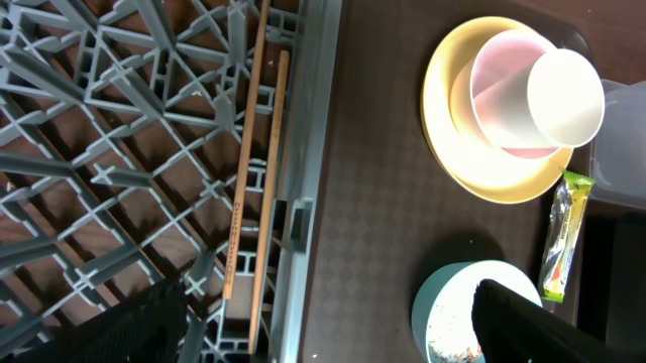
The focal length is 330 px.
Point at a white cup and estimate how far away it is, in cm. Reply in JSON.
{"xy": [539, 110], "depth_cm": 24.4}
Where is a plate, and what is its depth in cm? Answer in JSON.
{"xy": [508, 179], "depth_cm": 33.0}
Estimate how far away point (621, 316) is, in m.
0.318
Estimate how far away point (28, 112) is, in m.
0.233
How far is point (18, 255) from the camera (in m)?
0.198
